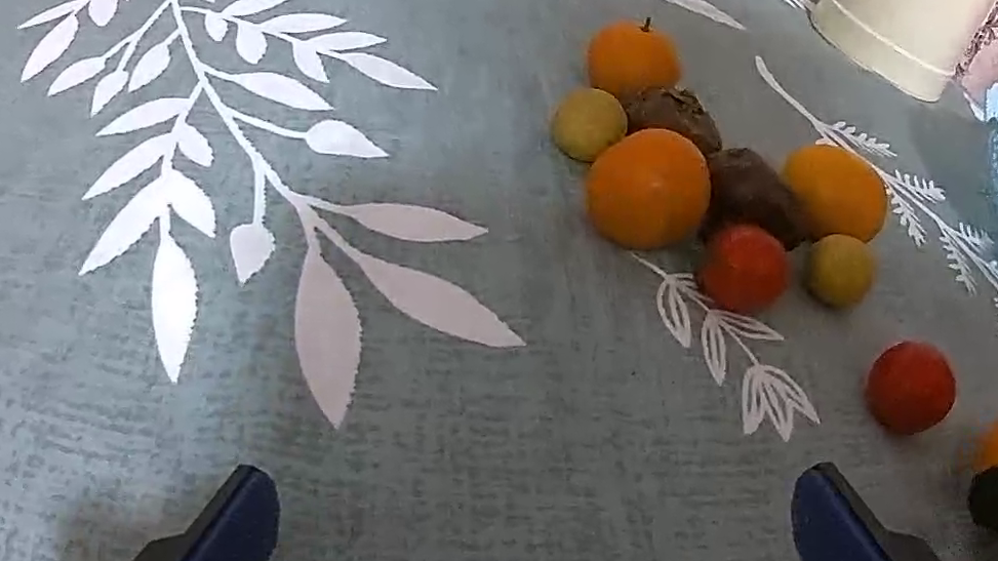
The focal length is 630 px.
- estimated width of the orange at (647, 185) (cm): 3.9
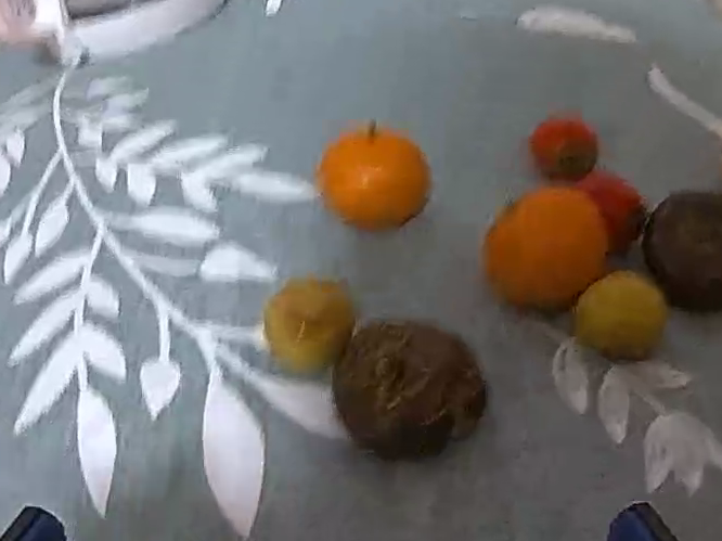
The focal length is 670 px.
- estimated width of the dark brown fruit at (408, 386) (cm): 4.0
